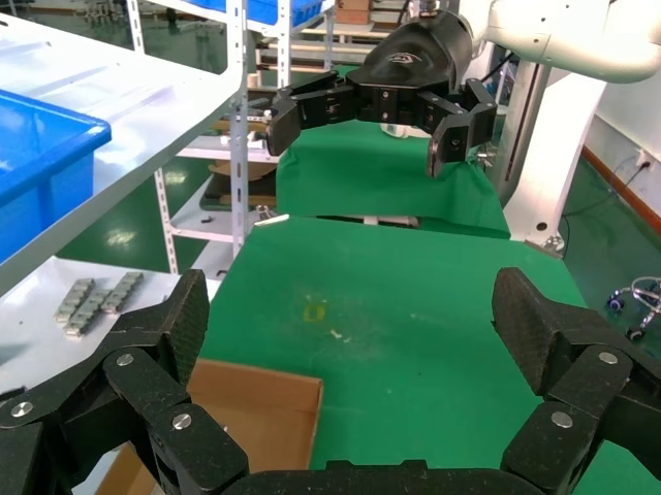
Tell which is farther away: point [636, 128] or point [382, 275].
point [636, 128]
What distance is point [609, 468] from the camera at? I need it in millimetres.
512
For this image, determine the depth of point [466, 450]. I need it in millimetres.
507
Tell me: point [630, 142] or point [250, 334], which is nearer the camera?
point [250, 334]
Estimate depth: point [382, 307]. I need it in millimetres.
701
